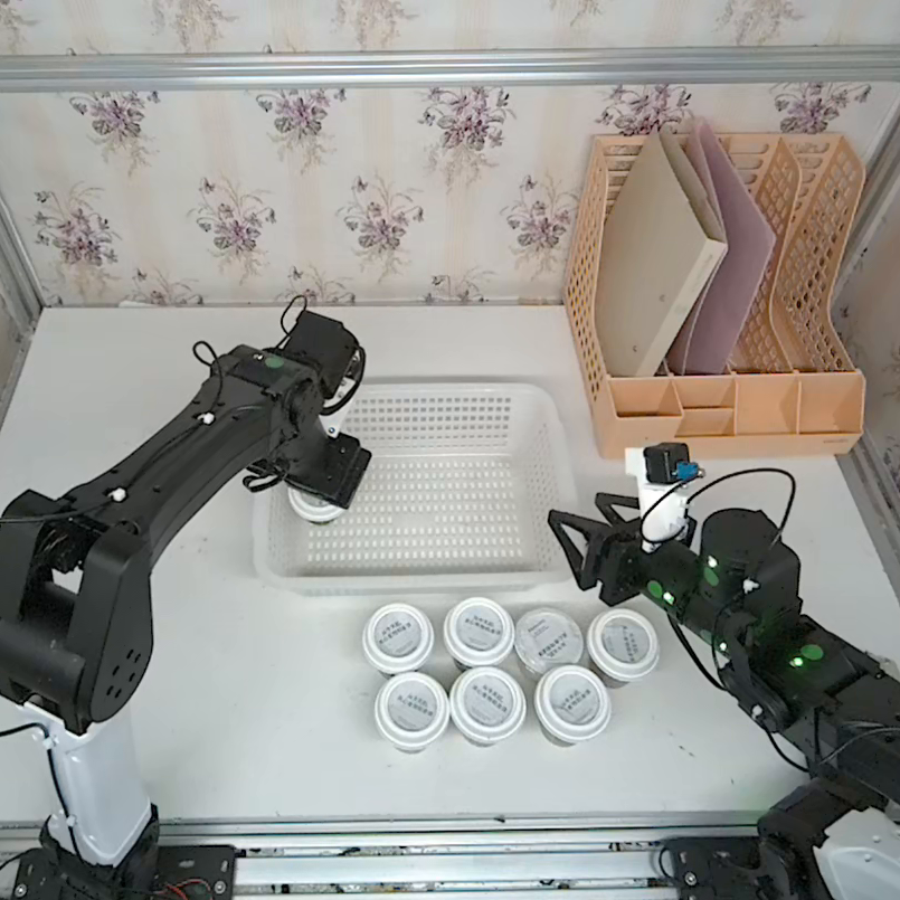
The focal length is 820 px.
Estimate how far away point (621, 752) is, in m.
0.832
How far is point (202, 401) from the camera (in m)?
0.614
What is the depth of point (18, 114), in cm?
103.9
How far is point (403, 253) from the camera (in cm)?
120.5
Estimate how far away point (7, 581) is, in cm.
49.5
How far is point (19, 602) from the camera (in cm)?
49.2
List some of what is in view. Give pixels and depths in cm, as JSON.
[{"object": "purple folder", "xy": [707, 334], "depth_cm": 105.4}, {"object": "aluminium mounting rail", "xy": [845, 898], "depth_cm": 62.2}, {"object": "beige folder", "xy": [660, 221], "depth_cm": 99.4}, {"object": "peach plastic file organizer", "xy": [702, 272], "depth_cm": 90.1}]
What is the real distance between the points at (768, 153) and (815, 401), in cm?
33.1
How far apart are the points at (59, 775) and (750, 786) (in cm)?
64.5
